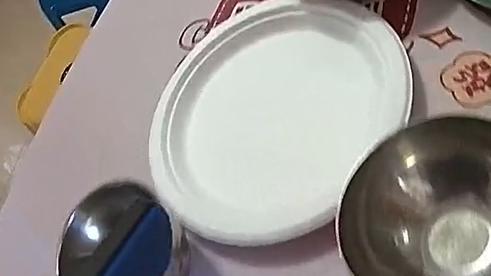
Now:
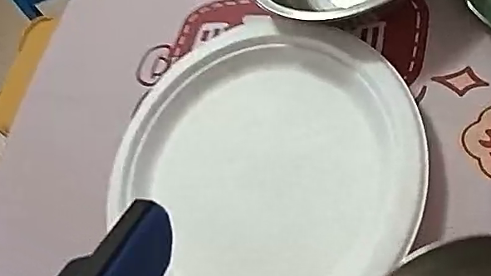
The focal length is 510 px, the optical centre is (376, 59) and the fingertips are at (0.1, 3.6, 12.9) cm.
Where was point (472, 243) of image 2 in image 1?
[438, 121]
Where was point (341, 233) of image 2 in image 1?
[341, 145]
